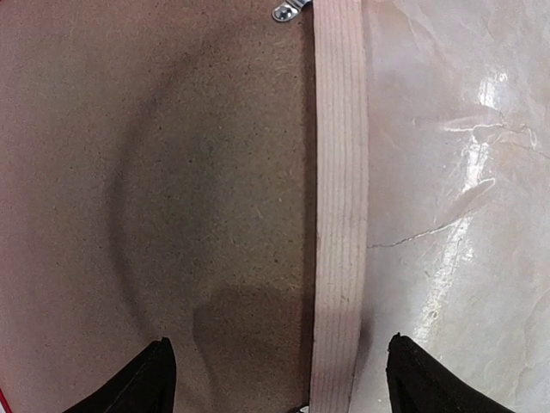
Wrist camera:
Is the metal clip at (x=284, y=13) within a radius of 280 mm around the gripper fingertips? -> Yes
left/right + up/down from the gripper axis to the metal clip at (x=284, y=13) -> 2 mm to the right; 110 mm up
